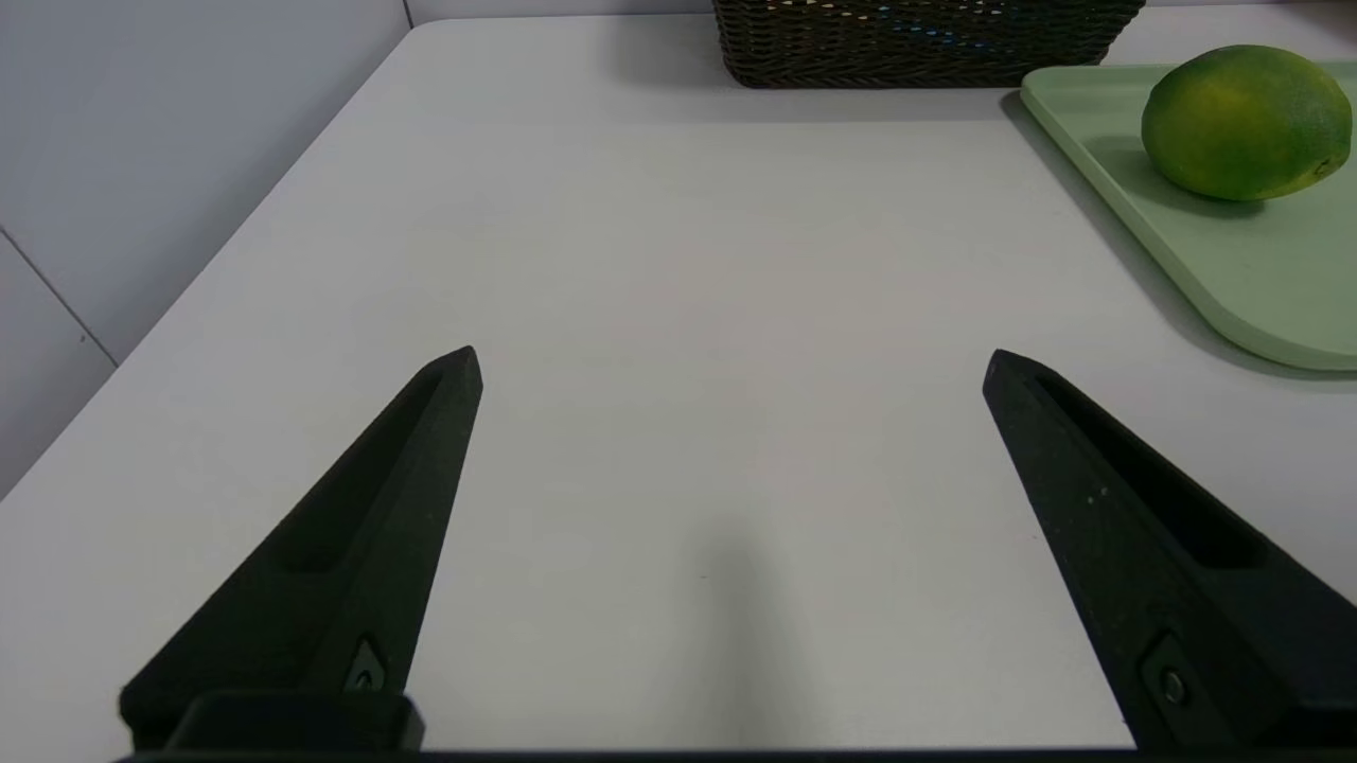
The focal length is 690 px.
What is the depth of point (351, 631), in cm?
7.2
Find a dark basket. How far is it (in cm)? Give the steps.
Location: (798, 43)
Edge pixels: (722, 43), (1110, 43)
Size in pixels = 1110 - 722 = 388 px
Real size ≈ 23.6 cm
Distance = focal length * real size / size in pixels = 690 * 23.6 / 388 = 42.0 cm
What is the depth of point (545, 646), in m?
0.183
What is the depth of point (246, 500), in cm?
22.0
